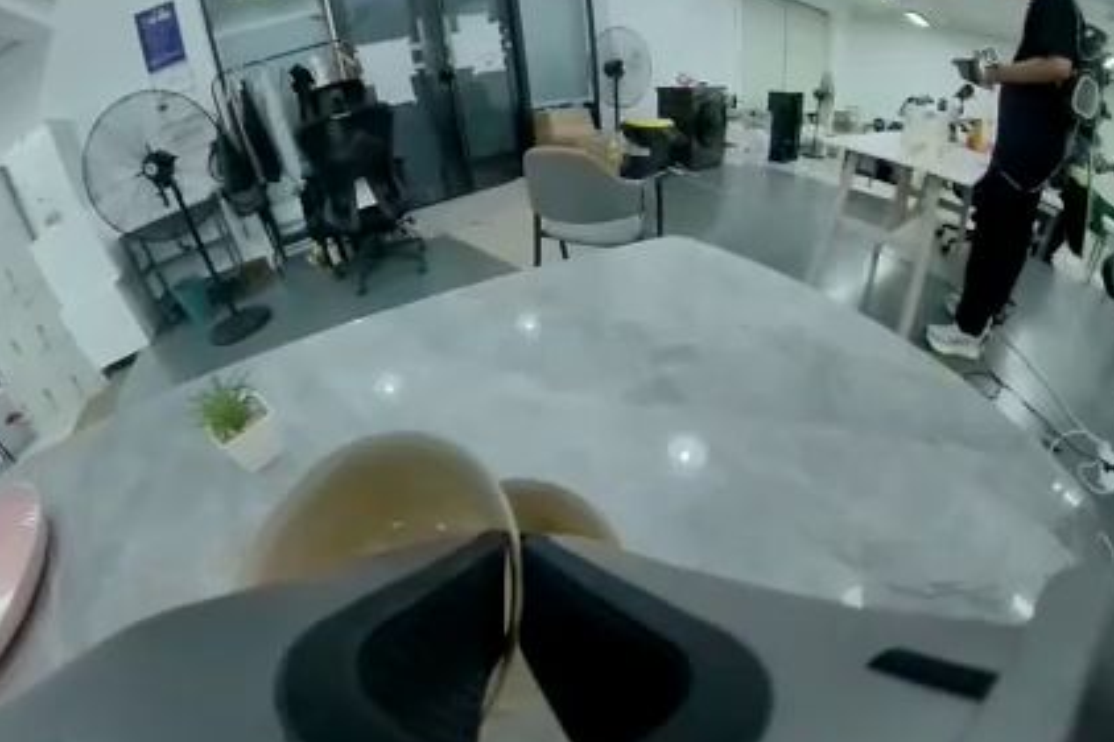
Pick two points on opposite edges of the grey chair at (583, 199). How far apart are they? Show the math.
True size ≈ 38.9 cm
Opposite edges: (533, 205), (645, 192)
Size in the image = √((645 − 533)² + (205 − 192)²) = 113 px
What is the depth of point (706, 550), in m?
0.21
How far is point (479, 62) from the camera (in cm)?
320.6
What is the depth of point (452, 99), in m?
3.26
